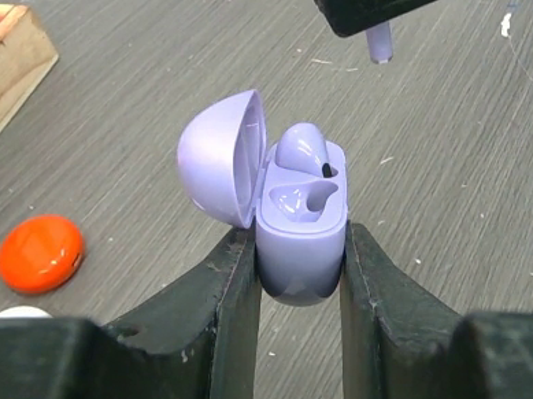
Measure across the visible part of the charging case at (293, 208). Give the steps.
Physical size ≈ 4.8 cm
Edges: (211, 106), (340, 266)
Size in the image = √((340 - 211)² + (266 - 106)²) = 206 px
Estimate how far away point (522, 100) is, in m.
0.369
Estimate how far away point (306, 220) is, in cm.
11.9
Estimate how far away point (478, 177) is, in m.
0.332
